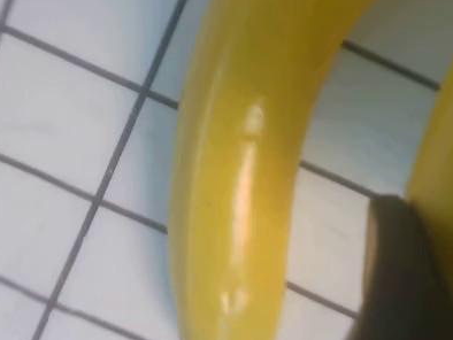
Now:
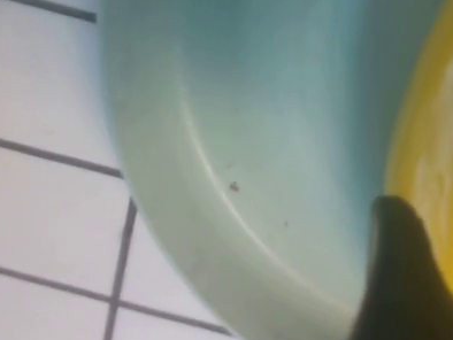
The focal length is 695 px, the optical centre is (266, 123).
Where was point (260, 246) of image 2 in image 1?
out of view
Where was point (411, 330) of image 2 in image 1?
on the gripper
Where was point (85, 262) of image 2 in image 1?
out of view
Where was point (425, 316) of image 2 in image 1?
on the gripper
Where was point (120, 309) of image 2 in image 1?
out of view
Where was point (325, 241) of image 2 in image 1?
out of view
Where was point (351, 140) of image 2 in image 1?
out of view
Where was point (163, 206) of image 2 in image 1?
out of view
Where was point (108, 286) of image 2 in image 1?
out of view
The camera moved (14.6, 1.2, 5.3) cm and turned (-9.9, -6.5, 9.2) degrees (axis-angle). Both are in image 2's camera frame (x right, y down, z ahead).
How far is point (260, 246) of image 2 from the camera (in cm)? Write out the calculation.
In image 1: out of view, so can't triangulate
Depth by eye ≈ 18.3 cm
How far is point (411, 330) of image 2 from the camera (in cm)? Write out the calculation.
In image 1: it moves with the camera, so can't triangulate
Depth by eye ≈ 7.6 cm
